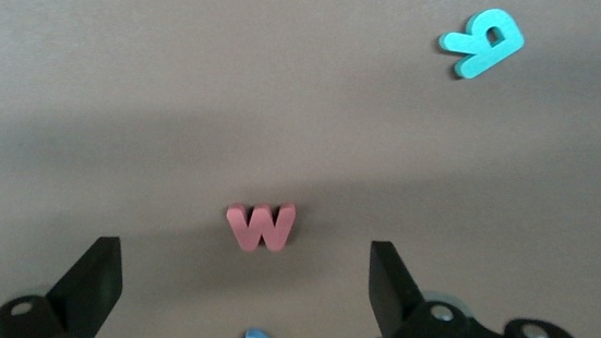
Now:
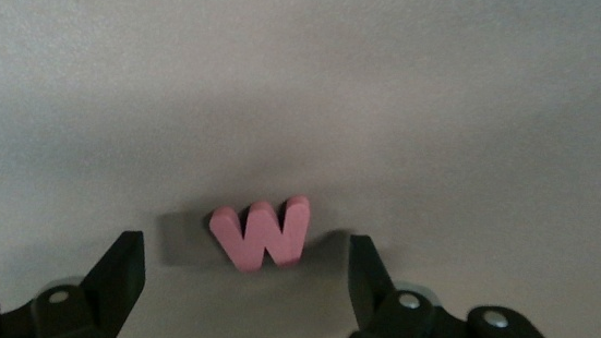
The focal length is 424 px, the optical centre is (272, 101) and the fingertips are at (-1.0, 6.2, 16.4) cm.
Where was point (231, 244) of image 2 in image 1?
[239, 230]
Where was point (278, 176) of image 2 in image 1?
[277, 187]
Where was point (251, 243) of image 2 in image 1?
[252, 231]
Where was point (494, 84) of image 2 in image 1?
[429, 147]
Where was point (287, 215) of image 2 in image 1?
[279, 215]
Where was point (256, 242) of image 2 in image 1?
[256, 230]
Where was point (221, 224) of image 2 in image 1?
[234, 214]
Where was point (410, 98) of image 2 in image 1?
[373, 148]
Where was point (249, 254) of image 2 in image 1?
[250, 238]
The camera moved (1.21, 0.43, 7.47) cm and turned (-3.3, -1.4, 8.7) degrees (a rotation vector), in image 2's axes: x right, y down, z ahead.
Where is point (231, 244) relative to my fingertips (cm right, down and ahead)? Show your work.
Match in image 1: (239, 230)
Lens distortion: small
Without the rotation = (239, 230) rotated by (3.3, 1.4, -8.7) degrees = (268, 206)
Parallax in y = 206 − 244 = -38 px
Pixels from centre = 206 − 101 = 105 px
Depth = (focal length × move down − pixels from centre × move ahead) / parallax = (424 × 0.43 − 105 × 7.47) / (-38) = (182.32 − 784.35) / (-38) = -602.03 / (-38) = 15.8 cm
Right of the camera = (x − centre x) × depth / focal length = (231 − 272) × 15.8 / 424 = -1.5 cm
Down from the camera = (y − centre y) × depth / focal length = (244 − 101) × 15.8 / 424 = 5.3 cm
Offset = (right, down, depth) − fingertips = (-1.5, 5.3, 15.8) − (-1.0, 6.2, 16.4) = (-0.5, -0.9, -0.6) cm
Between the fingers? yes
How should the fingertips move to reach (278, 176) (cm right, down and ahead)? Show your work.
Match in image 1: (277, 187)
Lens distortion: small
Without the rotation = (277, 187) rotated by (3.3, 1.4, -8.7) degrees = (298, 159)
Parallax in x = 298 − 278 = 20 px
Pixels from centre = 298 − 272 = 26 px
Depth = (focal length × move right − pixels from centre × move ahead) / parallax = (424 × 1.21 − 26 × 7.47) / 20 = (513.04 − 194.22) / 20 = 318.82 / 20 = 15.9 cm
Right of the camera = (x − centre x) × depth / focal length = (278 − 272) × 15.9 / 424 = 0.2 cm
Down from the camera = (y − centre y) × depth / focal length = (176 − 101) × 15.9 / 424 = 2.8 cm
Offset = (right, down, depth) − fingertips = (0.2, 2.8, 15.9) − (-1.0, 6.2, 16.4) = (1.2, -3.4, -0.5) cm
Between the fingers? no
